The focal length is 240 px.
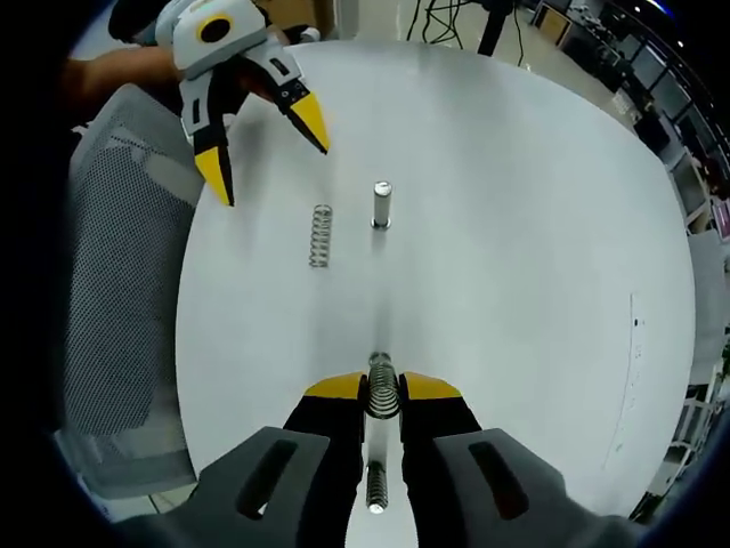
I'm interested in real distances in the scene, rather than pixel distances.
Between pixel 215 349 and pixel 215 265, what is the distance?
0.260 feet

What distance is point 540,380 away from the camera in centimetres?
16.9

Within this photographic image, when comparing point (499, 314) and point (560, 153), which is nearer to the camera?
point (499, 314)

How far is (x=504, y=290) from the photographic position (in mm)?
189

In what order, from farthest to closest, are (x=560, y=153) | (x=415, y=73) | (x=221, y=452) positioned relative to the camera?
(x=415, y=73) > (x=560, y=153) > (x=221, y=452)

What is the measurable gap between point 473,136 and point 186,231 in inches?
14.04

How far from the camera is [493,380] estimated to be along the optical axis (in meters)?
0.171

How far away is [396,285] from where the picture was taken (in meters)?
0.189

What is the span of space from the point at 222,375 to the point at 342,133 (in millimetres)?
267

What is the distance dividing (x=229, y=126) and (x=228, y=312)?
0.244 metres

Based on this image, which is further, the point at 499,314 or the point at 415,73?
the point at 415,73

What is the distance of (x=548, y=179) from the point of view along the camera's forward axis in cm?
21.8

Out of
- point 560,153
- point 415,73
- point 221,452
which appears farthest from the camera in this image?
point 415,73

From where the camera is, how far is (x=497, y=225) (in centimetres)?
20.2

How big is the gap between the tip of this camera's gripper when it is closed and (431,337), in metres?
0.069

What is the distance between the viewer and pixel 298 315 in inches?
7.25

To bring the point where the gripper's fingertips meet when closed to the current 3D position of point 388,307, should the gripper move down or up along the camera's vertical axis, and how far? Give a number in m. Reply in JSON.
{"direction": "up", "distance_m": 0.033}

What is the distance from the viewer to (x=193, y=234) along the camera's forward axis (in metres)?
0.204

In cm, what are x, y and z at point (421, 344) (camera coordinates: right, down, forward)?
(3.7, 5.7, 17.9)

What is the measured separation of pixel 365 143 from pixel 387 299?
157mm

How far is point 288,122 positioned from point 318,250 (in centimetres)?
17.0

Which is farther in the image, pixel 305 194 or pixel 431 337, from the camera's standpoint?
pixel 305 194

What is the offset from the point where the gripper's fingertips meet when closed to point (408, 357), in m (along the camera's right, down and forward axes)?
(0.023, 0.005, 0.051)

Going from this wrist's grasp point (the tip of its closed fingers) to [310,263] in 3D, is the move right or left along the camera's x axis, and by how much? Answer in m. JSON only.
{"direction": "left", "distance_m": 0.056}

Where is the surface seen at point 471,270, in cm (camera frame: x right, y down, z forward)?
(8.2, -0.1, 19.3)

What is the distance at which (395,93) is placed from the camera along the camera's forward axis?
0.243m

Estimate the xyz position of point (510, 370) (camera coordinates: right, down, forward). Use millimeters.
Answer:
(118, 86, 173)
